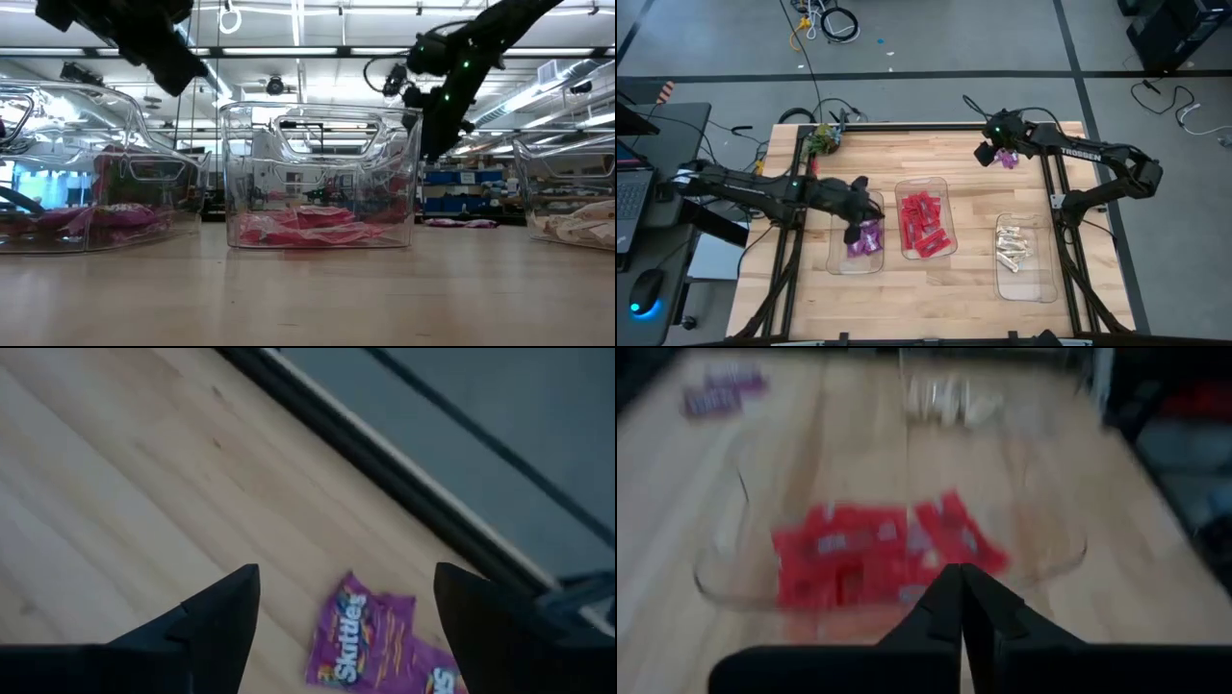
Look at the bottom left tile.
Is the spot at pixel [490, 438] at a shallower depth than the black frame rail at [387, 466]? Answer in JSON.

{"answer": false}

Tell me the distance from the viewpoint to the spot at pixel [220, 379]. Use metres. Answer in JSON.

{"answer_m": 0.28}

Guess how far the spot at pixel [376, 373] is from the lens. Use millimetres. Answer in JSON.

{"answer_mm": 1360}

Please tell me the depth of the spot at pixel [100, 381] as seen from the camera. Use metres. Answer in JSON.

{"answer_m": 0.26}

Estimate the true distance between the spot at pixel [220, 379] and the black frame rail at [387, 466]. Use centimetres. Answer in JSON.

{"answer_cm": 16}

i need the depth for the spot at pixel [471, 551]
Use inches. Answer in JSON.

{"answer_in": 10}

